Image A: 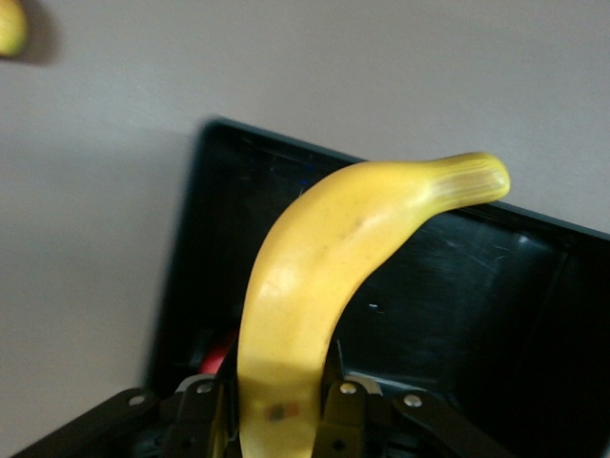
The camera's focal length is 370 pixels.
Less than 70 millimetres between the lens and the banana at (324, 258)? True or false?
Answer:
False.
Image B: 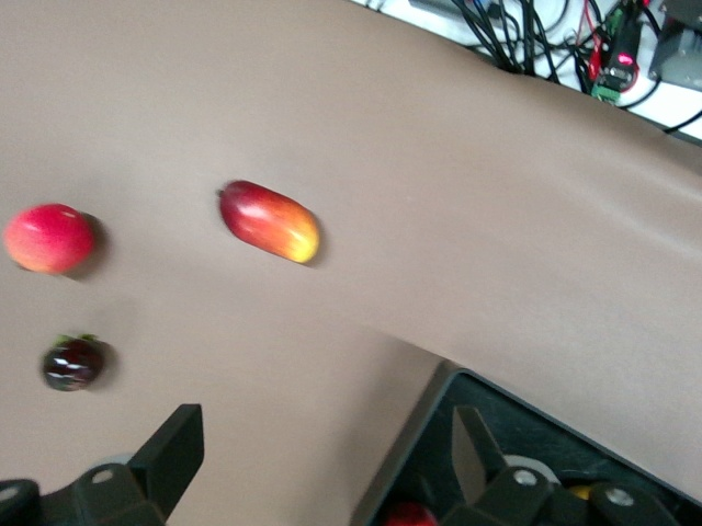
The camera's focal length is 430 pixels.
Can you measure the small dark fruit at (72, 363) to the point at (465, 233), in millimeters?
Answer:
About 459 millimetres.
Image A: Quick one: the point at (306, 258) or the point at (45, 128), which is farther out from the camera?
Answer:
The point at (45, 128).
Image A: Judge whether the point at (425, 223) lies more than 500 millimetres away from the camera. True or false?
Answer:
False.
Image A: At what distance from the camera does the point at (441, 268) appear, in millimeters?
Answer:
About 329 millimetres.
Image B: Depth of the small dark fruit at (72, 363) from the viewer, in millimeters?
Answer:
About 463 millimetres.
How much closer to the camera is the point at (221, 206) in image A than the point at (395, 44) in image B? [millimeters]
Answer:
178 millimetres.
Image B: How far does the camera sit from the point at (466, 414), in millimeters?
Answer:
About 140 millimetres.
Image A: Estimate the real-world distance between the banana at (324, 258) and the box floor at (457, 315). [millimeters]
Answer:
About 264 millimetres.
